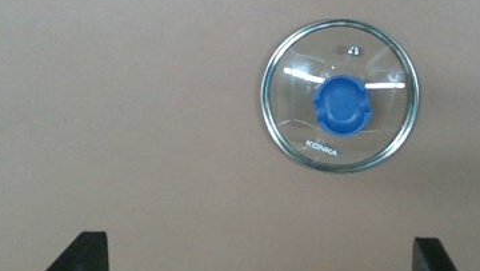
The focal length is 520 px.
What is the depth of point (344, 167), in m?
0.583
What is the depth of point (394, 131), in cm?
58.1
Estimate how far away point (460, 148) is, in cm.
58.4
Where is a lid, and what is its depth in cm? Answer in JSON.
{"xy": [339, 95], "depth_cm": 51.6}
